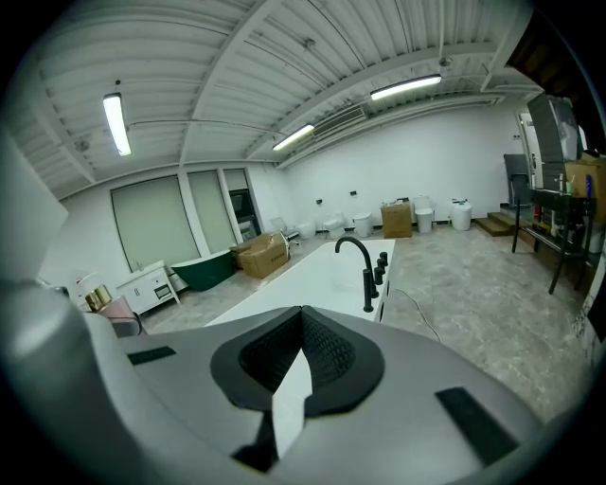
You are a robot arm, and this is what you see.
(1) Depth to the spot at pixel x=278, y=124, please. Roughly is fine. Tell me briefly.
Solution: That's 8 feet.
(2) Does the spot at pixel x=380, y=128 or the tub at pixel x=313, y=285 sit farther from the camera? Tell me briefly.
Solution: the spot at pixel x=380, y=128
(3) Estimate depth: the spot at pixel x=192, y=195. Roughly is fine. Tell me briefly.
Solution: Roughly 9 feet.
